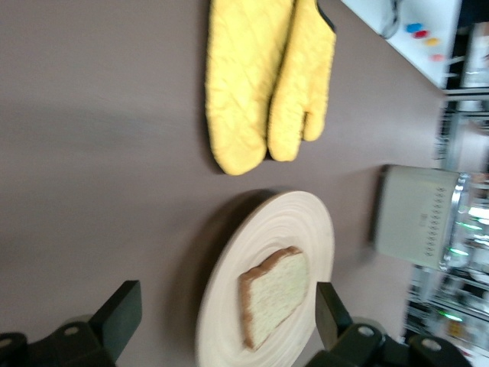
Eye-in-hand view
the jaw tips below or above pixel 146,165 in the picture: below
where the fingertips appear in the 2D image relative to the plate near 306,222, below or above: below
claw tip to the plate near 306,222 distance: 11.6 inches
